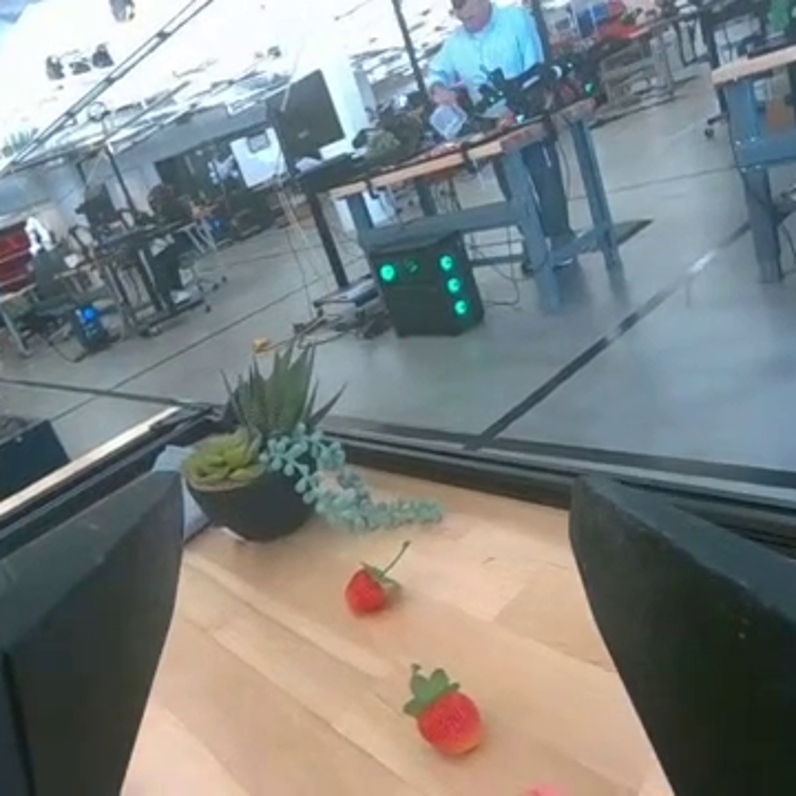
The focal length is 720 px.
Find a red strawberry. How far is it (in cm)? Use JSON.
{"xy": [445, 710], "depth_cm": 31.5}
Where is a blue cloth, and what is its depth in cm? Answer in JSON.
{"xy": [505, 45], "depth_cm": 309.5}
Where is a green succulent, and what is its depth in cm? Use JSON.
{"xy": [224, 465], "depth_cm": 53.1}
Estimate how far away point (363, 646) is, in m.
0.398
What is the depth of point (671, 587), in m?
0.081
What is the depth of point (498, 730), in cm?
31.3
